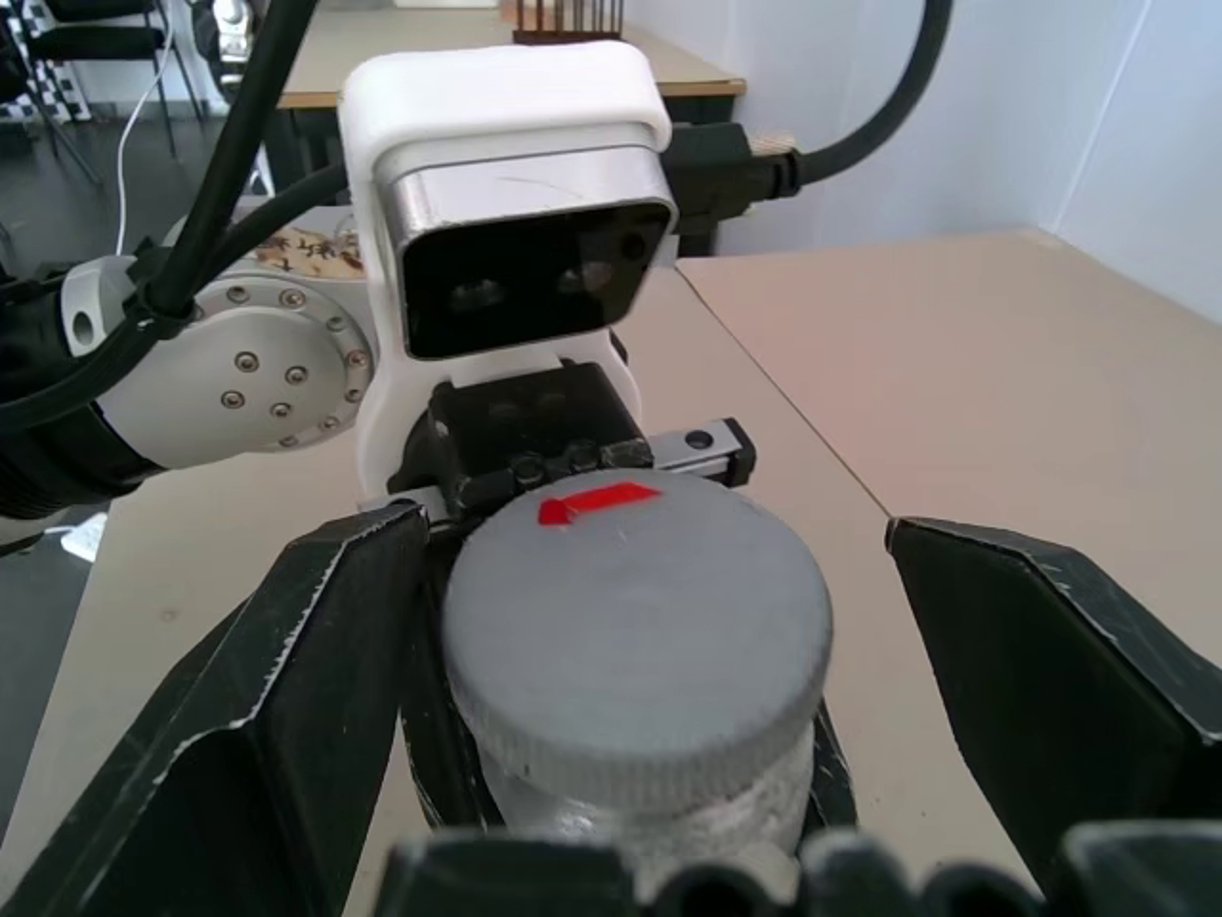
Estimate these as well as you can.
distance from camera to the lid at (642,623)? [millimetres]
84 millimetres from the camera.
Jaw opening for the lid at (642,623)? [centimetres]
Somewhere near 4.3 centimetres.
